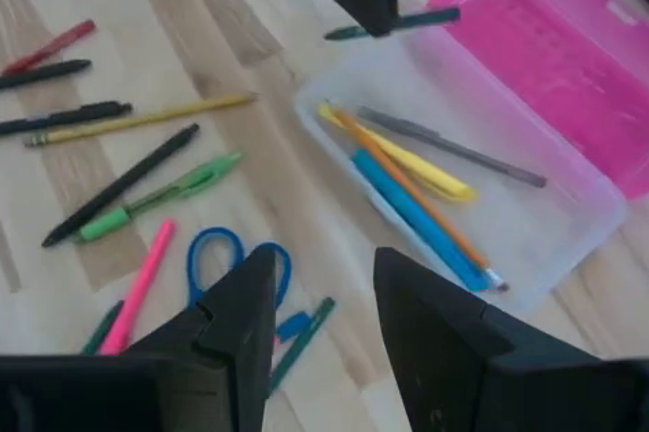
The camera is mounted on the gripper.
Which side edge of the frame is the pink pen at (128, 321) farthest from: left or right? right
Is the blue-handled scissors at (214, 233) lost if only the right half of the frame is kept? yes
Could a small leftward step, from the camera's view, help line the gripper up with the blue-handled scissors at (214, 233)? yes
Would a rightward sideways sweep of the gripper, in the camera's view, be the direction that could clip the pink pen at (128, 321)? no
